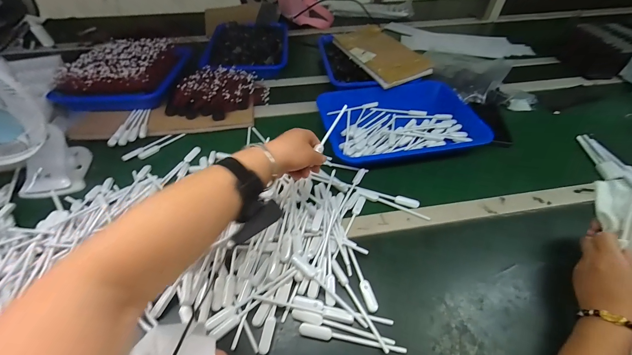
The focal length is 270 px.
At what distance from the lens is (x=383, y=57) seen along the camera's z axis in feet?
2.62

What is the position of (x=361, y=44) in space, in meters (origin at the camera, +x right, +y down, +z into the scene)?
(0.142, -0.418, 0.851)

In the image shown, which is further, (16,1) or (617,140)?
(16,1)

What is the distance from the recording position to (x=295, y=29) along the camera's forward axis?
1054mm

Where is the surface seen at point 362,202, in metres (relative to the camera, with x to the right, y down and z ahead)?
(0.091, 0.048, 0.521)

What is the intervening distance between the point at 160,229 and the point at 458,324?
40.3cm

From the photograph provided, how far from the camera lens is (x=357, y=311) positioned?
1.282 feet

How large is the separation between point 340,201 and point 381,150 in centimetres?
16.0

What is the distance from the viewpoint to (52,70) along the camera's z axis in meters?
0.76

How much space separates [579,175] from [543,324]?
38.4 cm

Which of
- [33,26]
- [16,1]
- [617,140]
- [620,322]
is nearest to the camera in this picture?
[620,322]

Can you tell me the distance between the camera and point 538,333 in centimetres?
36.5

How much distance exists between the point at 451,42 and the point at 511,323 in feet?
3.58

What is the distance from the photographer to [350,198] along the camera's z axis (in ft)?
1.73

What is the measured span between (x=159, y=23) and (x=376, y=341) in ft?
4.90

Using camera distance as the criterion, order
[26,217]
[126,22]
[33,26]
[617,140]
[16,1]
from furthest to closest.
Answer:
[16,1]
[126,22]
[33,26]
[617,140]
[26,217]

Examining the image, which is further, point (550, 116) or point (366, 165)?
point (550, 116)

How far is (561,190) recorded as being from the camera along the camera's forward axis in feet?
1.84

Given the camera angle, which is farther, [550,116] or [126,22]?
[126,22]

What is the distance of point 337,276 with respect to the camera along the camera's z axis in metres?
0.42

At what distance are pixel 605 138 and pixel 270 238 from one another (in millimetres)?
852

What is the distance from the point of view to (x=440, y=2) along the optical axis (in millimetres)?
1252

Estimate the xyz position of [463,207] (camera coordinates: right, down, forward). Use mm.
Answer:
(281, 58, 516)
